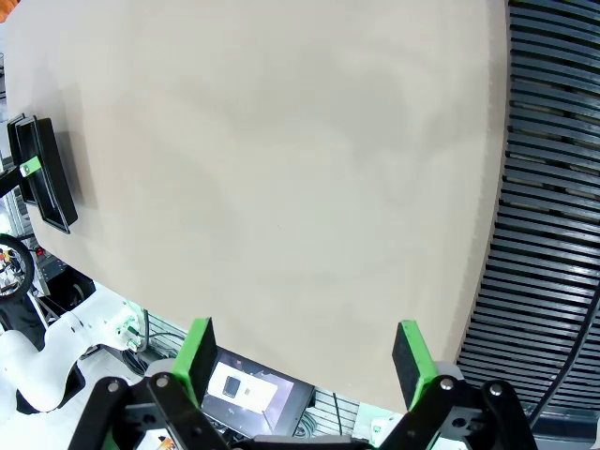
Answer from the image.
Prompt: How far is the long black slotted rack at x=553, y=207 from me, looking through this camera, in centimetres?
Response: Its depth is about 17.3 centimetres.

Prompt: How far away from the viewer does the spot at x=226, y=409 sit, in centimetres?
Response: The depth is 59.6 centimetres.

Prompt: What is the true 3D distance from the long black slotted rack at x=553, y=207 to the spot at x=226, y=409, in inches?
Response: It's about 25.2 inches.

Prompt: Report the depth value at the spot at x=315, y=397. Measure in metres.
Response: 0.610 metres or so.

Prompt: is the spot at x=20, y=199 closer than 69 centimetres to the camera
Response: No.

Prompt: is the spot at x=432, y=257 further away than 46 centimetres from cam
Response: No.

